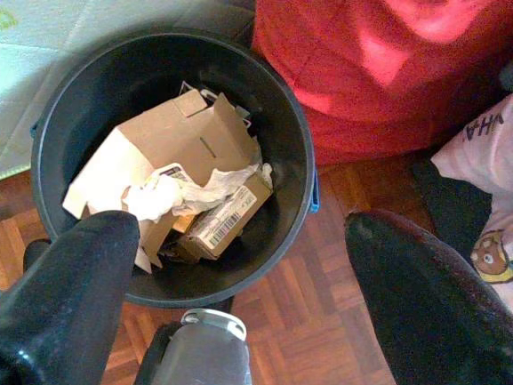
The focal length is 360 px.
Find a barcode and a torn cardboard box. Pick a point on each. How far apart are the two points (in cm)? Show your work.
Barcode: pixel (229, 222), depth ~ 49.7 cm
Torn cardboard box: pixel (191, 135), depth ~ 46.6 cm
Difference in the image plane ~ 12.5 cm
Depth difference = 49.7 - 46.6 = 3.1 cm
Distance = sqrt(difference in the image plane**2 + depth difference**2) = sqrt(12.5**2 + 3.1**2) = 12.9 cm
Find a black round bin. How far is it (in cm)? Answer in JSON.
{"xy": [140, 70], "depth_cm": 42.2}
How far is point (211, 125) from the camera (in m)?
0.46
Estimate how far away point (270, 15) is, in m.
0.31
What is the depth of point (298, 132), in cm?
38.4
